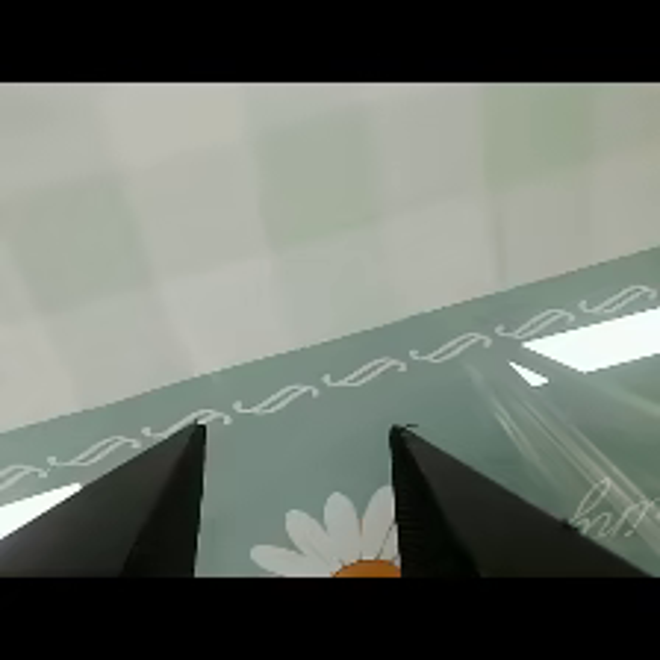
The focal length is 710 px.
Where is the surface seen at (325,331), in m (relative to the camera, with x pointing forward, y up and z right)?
(0.257, 0.004, 0.007)

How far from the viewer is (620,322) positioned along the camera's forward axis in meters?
0.283

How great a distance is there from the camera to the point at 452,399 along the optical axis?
11.10 inches

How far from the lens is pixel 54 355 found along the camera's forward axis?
23.8 centimetres

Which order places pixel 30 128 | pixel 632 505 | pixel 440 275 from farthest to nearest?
1. pixel 632 505
2. pixel 440 275
3. pixel 30 128

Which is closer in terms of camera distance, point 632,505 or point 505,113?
point 505,113

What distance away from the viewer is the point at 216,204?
0.228 metres

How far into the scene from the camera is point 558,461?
309 mm

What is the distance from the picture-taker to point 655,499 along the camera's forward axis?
333 mm

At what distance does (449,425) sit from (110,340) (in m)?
0.137

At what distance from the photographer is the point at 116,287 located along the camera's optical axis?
0.763 feet

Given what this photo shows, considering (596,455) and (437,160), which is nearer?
(437,160)

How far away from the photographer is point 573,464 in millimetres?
312

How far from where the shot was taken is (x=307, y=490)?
287 mm

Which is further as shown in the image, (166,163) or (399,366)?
(399,366)

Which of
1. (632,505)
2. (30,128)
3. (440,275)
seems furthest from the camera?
(632,505)

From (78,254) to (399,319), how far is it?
114 millimetres

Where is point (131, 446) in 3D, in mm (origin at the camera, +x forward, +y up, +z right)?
(260, -39, -65)

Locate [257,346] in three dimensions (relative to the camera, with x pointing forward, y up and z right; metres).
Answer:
(0.253, -0.002, -0.018)

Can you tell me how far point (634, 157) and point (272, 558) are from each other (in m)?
0.210

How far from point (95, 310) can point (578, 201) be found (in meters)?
0.174

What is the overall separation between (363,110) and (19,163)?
0.349ft

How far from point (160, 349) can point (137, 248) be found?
0.122 ft
